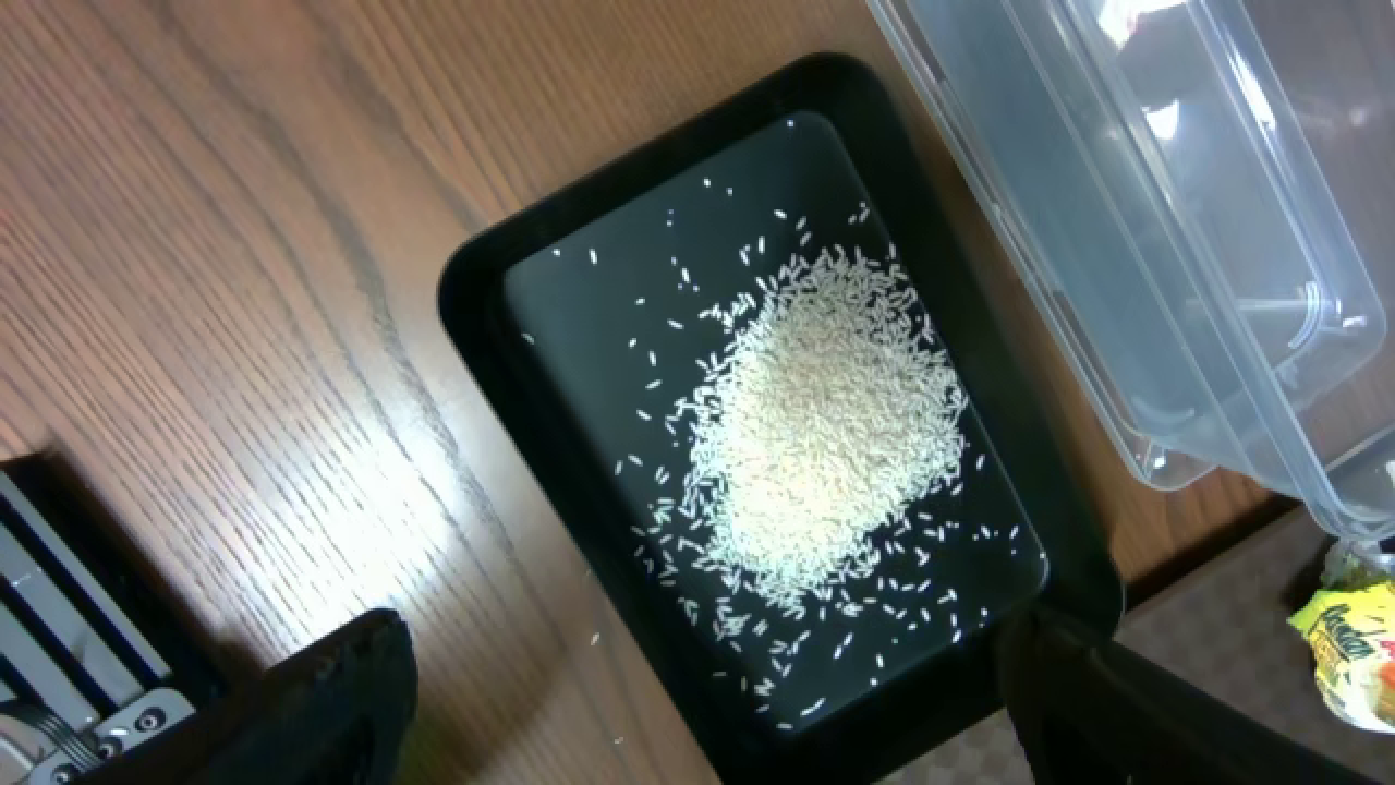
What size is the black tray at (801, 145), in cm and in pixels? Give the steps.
True size: about 29.1 cm
Edge pixels: (634, 153), (953, 734)
Apparent size = sqrt((953 - 634)^2 + (734 - 153)^2) = 663 px
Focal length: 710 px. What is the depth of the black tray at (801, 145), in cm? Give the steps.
Distance = focal length * true size / apparent size = 710 * 29.1 / 663 = 31.2 cm
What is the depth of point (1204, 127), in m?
0.32
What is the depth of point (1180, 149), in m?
0.32
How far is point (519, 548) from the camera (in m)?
0.31
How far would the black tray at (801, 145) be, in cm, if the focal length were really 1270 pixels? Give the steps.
Distance = focal length * true size / apparent size = 1270 * 29.1 / 663 = 55.7 cm
